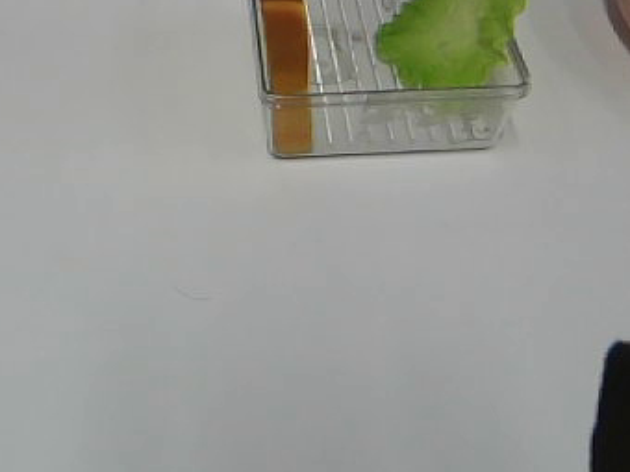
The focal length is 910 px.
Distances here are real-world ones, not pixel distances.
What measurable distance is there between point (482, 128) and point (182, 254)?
6.52 inches

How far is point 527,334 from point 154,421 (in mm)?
167

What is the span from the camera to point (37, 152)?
461mm

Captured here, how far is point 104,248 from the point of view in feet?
1.40

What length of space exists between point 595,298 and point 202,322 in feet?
0.58

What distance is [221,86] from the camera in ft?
1.64

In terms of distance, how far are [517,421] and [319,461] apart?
3.32 inches

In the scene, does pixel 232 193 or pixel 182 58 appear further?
pixel 182 58

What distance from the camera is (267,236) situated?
44.0cm

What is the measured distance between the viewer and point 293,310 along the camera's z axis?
0.42m

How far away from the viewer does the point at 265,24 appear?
404mm

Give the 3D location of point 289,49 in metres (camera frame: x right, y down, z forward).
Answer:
(-0.011, -0.085, 0.413)

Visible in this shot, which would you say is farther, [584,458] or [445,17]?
[445,17]

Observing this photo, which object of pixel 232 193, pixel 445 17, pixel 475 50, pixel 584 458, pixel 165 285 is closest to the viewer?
pixel 584 458

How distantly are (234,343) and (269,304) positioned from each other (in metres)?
0.03

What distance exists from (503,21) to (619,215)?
0.370 ft

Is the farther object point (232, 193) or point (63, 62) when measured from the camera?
point (63, 62)

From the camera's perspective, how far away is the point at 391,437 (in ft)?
1.25

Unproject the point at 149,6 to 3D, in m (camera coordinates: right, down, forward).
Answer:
(-0.099, -0.138, 0.536)

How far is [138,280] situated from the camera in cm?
41.8

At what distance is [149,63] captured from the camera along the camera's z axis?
50.6 cm

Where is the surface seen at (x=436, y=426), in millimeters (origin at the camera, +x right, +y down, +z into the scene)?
(49, 77, 387)

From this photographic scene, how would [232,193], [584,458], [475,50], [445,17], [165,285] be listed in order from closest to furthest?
[584,458] < [165,285] < [232,193] < [475,50] < [445,17]
